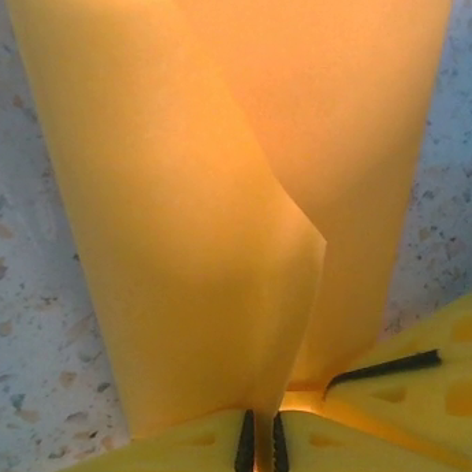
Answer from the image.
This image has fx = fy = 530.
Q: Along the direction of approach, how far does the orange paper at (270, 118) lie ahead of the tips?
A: 2.2 centimetres
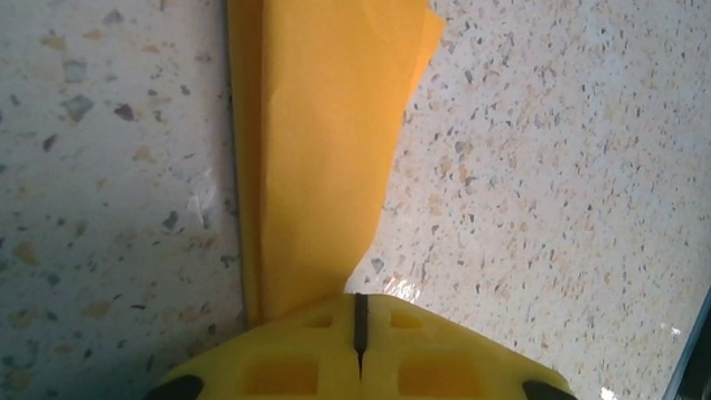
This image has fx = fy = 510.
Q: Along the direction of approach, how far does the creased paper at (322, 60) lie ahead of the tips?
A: 1.1 centimetres
